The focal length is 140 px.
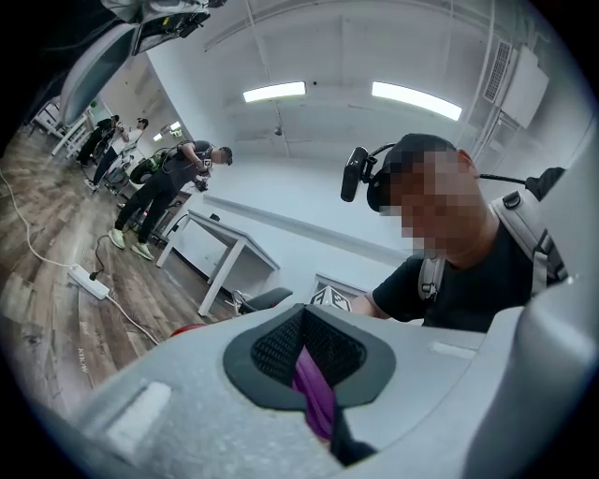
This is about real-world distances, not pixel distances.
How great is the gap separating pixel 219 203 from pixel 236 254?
2.291 meters

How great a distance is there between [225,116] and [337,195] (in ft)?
11.102

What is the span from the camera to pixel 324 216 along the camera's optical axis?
2.094m

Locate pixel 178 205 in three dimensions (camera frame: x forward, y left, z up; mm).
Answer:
(2802, 3027, 767)

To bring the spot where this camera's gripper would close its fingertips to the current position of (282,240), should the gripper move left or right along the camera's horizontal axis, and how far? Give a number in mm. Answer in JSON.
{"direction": "left", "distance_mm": 301}

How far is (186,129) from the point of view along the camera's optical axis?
6.772 ft

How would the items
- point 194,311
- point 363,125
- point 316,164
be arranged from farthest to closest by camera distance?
point 316,164 > point 363,125 > point 194,311

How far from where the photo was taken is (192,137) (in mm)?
2238

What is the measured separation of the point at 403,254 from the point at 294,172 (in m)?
2.389

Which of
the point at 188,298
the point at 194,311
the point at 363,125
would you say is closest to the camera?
the point at 194,311

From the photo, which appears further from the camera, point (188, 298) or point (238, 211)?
point (238, 211)

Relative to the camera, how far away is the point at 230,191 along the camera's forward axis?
2759mm

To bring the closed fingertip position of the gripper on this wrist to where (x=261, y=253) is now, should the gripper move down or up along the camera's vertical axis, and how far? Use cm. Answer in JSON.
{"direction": "down", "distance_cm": 11.7}

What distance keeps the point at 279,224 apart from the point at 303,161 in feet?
5.144

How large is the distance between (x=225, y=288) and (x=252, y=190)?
73.27 inches

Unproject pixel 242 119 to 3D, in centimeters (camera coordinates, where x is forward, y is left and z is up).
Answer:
(265.7, 139.0, 279.1)

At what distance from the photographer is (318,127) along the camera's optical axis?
233.2 cm

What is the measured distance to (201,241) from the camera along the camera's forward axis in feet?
7.966

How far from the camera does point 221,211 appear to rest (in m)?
2.688

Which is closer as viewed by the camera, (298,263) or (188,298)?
(188,298)

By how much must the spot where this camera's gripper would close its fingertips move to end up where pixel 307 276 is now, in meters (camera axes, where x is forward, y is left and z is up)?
(1.710, -0.071, -0.473)

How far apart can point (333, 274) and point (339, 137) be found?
8.108 ft

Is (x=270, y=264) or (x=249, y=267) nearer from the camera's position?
(x=270, y=264)

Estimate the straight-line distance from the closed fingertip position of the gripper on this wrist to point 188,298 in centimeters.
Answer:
142.8

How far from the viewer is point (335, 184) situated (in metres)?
2.373

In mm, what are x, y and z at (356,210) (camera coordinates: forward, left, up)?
(2057, -830, 388)

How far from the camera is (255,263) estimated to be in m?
2.032
